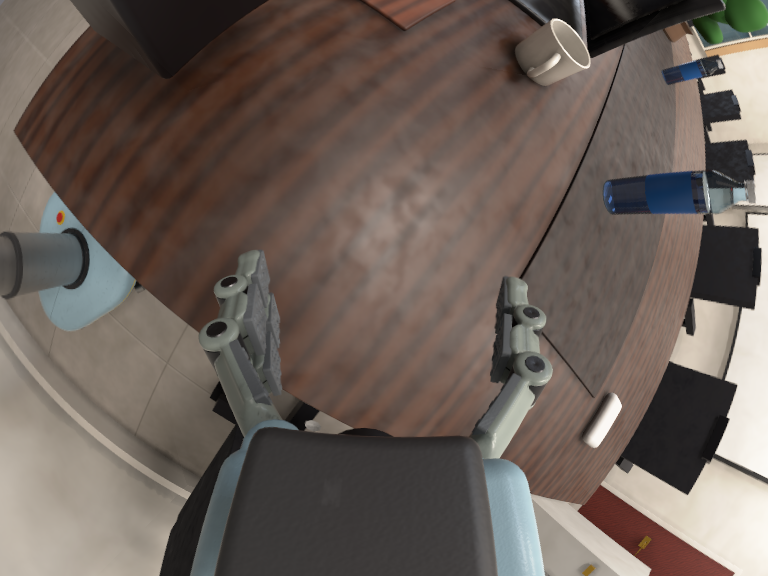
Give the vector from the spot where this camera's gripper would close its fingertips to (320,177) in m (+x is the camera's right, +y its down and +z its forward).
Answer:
(-0.064, -0.112, 0.129)

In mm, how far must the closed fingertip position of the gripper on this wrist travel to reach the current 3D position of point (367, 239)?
161

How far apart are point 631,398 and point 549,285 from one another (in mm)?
595

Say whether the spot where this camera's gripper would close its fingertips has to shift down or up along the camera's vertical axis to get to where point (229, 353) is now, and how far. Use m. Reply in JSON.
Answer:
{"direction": "down", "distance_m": 0.019}

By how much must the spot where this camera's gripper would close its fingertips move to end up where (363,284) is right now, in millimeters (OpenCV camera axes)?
(-22, -4, 157)

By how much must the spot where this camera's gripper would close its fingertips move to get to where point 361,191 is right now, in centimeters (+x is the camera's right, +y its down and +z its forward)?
(-2.4, -10.0, 14.3)

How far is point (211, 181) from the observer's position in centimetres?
24.2

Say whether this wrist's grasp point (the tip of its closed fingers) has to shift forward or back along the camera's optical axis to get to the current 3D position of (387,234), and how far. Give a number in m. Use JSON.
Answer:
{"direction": "forward", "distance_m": 0.158}

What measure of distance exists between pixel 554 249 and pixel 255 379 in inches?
16.58

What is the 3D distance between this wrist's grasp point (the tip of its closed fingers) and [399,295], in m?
0.172

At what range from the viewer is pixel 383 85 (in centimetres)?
27.8

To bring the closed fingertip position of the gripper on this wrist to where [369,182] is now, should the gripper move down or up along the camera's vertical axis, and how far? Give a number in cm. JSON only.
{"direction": "up", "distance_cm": 11.0}

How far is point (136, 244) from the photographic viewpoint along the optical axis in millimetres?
223

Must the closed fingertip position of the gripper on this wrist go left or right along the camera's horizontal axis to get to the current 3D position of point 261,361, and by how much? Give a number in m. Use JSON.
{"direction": "left", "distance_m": 0.050}

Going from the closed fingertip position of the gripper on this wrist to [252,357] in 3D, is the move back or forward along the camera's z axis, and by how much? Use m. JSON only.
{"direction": "back", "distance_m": 0.035}

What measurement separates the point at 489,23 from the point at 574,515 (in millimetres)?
3255

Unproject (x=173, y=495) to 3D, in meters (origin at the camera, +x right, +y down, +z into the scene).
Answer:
(-0.974, 0.960, 0.851)

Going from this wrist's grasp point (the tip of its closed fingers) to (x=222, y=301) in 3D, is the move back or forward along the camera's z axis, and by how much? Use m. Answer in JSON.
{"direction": "back", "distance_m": 0.041}

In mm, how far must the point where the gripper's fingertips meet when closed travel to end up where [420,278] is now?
180

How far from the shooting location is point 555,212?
375 mm
